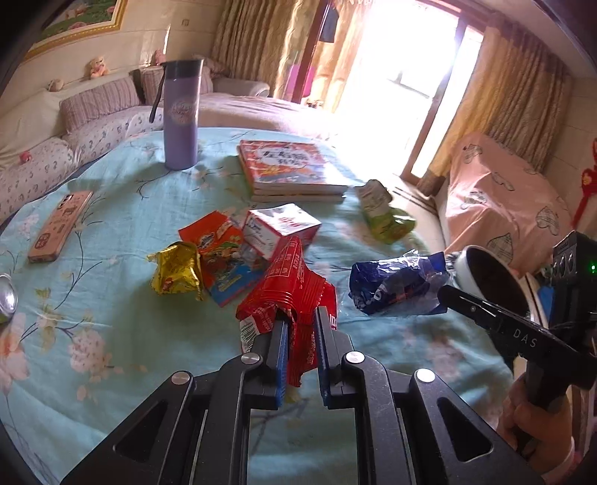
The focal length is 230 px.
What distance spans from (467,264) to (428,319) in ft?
0.459

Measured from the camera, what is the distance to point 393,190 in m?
1.822

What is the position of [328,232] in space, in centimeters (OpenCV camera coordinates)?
(3.6, -3.1, 30.4)

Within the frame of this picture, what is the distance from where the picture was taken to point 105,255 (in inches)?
7.55

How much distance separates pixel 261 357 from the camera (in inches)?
3.00

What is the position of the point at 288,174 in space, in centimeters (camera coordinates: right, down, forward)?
(-2.0, -12.7, 34.3)

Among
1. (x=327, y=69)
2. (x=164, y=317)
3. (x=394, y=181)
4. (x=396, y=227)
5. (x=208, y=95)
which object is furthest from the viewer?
(x=327, y=69)

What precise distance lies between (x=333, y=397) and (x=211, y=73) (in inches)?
104.34

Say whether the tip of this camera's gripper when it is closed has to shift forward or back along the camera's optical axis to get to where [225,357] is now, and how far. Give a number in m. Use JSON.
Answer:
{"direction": "forward", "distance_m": 0.033}

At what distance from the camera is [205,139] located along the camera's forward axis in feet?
1.476

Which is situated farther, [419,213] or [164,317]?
[419,213]

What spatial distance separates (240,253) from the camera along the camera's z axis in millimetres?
212

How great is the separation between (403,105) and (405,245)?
336.7cm

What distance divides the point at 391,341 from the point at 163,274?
219mm

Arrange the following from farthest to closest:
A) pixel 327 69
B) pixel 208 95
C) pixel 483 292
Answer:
1. pixel 327 69
2. pixel 208 95
3. pixel 483 292

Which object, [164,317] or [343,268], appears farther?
[343,268]

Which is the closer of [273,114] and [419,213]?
[273,114]

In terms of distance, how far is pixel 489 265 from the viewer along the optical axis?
36.2 cm

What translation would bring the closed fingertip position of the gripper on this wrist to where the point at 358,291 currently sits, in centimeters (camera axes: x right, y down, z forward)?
(4.8, -0.5, 5.8)

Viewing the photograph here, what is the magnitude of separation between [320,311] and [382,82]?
3.694m

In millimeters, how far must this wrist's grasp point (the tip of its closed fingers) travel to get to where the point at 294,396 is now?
77

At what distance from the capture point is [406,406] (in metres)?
0.059

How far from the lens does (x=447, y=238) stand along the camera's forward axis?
4.169 ft

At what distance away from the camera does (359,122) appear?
2.936 m

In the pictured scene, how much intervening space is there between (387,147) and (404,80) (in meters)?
1.224

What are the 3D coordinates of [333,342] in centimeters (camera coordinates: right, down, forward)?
(1.2, 3.5, 8.7)

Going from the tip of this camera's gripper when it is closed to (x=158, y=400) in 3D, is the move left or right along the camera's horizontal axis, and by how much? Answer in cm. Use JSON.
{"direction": "left", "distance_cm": 4.4}
